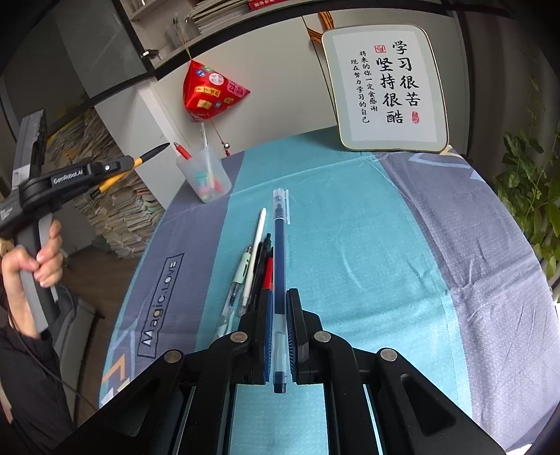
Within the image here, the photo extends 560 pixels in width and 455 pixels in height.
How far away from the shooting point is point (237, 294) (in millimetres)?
224

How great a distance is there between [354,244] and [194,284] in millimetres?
198

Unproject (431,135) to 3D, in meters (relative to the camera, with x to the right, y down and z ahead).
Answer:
(0.246, -0.167, 0.252)

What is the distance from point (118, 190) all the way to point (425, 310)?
1288mm

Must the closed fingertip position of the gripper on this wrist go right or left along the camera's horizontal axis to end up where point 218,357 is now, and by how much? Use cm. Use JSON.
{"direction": "left", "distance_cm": 2.3}

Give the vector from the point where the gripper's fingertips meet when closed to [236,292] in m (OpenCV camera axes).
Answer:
(-0.046, 0.020, 0.093)

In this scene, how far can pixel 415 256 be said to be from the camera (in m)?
0.181

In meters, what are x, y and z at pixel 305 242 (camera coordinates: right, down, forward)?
(0.031, 0.004, 0.243)

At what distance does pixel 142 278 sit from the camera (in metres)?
0.304

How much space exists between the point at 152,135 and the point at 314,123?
1.818ft

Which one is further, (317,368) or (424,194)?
(424,194)

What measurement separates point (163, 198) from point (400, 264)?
0.904 metres

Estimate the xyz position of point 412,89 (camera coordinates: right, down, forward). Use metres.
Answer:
(0.214, -0.238, 0.232)

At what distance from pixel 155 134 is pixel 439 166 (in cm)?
79.0

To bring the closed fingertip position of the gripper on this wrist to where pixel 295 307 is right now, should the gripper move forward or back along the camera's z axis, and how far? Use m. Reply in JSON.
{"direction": "back", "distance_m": 0.026}

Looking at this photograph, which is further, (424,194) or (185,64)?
(185,64)

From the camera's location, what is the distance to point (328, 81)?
502 millimetres

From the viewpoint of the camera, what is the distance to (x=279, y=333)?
0.391ft

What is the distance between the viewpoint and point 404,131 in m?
0.274

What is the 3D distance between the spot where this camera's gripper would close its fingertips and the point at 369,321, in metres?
0.088

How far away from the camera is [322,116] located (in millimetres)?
593

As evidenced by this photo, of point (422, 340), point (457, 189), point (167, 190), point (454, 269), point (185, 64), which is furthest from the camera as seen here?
point (167, 190)

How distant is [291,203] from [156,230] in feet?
0.916

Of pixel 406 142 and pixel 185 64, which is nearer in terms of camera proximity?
pixel 406 142

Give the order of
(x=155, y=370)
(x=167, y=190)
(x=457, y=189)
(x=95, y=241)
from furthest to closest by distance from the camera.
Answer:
(x=95, y=241)
(x=167, y=190)
(x=457, y=189)
(x=155, y=370)

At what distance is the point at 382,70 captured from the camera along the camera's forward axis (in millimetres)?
239

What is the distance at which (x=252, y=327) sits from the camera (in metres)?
0.091
